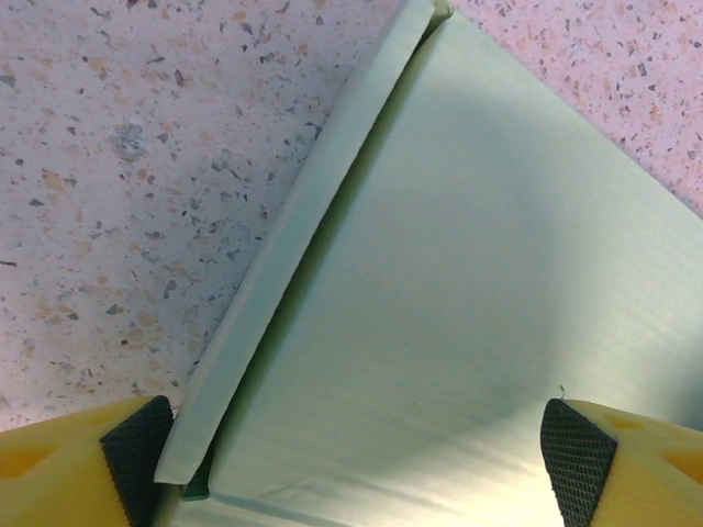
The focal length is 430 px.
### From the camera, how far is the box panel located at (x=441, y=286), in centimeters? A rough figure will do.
9 centimeters

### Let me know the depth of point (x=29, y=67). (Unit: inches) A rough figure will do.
4 inches

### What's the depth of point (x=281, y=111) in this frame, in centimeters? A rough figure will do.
11 centimeters

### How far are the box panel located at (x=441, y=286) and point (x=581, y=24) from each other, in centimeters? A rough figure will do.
11 centimeters

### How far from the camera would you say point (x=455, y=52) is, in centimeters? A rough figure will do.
8 centimeters

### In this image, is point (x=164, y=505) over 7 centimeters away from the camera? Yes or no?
yes

